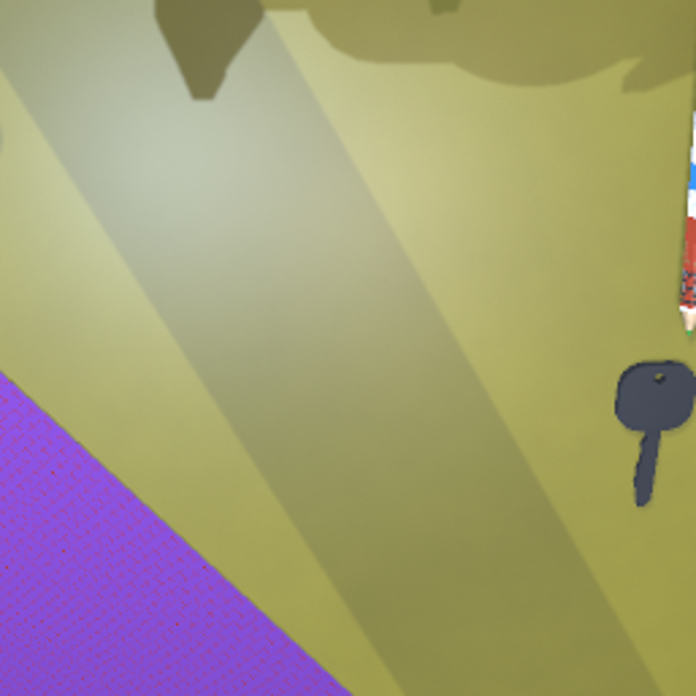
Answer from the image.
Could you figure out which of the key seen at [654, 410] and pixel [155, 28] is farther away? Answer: It would be the key seen at [654, 410].
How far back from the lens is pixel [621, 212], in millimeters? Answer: Close to 287 millimeters.
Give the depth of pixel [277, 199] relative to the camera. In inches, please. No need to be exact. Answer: I'd estimate 11 inches.
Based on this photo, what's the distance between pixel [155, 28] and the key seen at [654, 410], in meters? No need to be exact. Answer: Estimated: 0.21 meters.
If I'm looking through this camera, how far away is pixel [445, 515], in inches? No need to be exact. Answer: Roughly 13 inches from the viewpoint.
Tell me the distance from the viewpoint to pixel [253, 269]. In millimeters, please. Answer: It's about 284 millimeters away.
